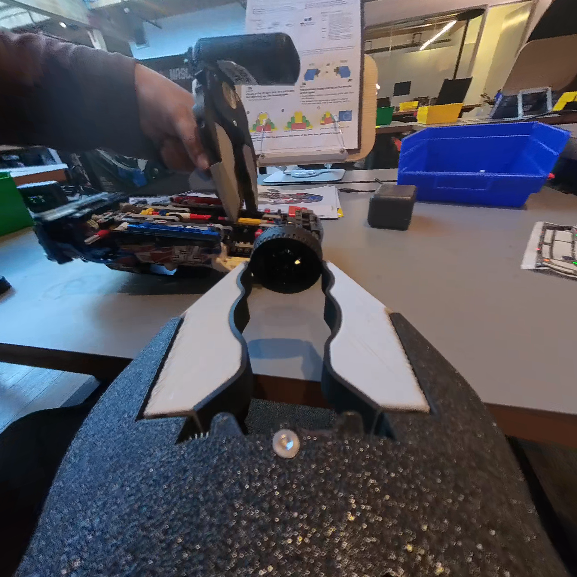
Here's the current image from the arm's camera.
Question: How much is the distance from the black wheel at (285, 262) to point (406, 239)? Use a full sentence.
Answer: The distance of the black wheel at (285, 262) from point (406, 239) is about 25.6 centimetres.

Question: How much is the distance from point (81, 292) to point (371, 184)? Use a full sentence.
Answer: The distance of point (81, 292) from point (371, 184) is about 59.6 centimetres.

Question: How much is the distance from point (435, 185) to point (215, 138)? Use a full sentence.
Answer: The distance of point (435, 185) from point (215, 138) is about 37.8 centimetres.

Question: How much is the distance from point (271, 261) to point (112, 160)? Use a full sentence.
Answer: The distance of point (271, 261) from point (112, 160) is about 72.6 centimetres.

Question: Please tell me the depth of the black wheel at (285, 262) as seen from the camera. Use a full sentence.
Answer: The distance between the lens and the black wheel at (285, 262) is 13.7 centimetres.

